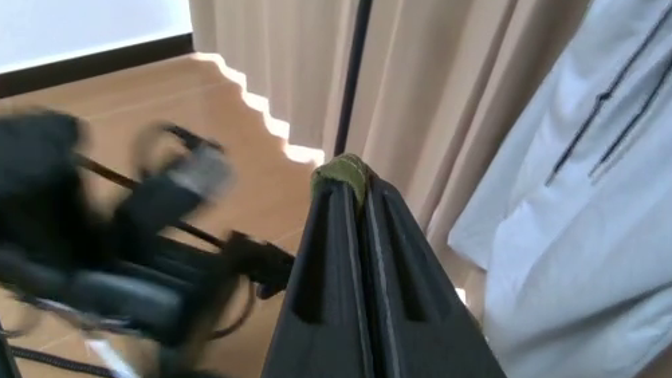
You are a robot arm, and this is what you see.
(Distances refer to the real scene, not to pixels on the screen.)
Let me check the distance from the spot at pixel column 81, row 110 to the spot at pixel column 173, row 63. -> Approx. 42 centimeters.
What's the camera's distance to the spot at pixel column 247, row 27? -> Approx. 127 centimeters.
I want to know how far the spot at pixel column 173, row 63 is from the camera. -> Approx. 182 centimeters.
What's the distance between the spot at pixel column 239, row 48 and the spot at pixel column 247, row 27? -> Approx. 11 centimeters.
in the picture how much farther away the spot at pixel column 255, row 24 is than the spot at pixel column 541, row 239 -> Approx. 81 centimeters.
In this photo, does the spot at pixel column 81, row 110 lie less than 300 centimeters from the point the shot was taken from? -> Yes.
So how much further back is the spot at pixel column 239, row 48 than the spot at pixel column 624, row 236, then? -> Approx. 103 centimeters.
